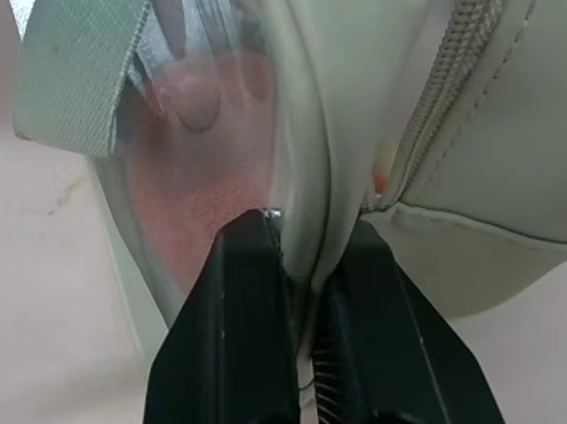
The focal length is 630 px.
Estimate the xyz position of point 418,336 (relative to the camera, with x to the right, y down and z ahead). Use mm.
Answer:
(14, 13, 69)

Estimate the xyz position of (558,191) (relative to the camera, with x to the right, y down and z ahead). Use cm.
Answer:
(4.4, -0.4, 10.5)

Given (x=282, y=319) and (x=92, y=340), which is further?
(x=92, y=340)

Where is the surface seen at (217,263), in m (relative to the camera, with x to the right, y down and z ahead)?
(-0.008, 0.006, 0.072)

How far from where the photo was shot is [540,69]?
0.285ft

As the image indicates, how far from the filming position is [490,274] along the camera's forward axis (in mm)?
123

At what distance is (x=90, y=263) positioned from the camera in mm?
195

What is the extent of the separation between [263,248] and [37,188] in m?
0.15

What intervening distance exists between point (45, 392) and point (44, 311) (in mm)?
24

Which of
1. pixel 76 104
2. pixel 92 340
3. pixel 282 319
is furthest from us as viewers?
pixel 92 340

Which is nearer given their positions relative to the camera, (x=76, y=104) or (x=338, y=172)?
(x=338, y=172)

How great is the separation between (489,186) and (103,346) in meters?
0.12

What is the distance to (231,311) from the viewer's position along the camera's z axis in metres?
0.07

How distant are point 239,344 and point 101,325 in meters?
0.13

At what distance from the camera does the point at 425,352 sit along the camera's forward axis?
0.07m

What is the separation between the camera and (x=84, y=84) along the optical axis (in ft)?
0.35

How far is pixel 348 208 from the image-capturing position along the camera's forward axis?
2.97 inches

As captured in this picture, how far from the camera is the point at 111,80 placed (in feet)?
0.34

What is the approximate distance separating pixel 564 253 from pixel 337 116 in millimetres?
70

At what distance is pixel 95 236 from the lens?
0.653ft

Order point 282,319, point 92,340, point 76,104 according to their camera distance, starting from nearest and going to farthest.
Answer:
1. point 282,319
2. point 76,104
3. point 92,340
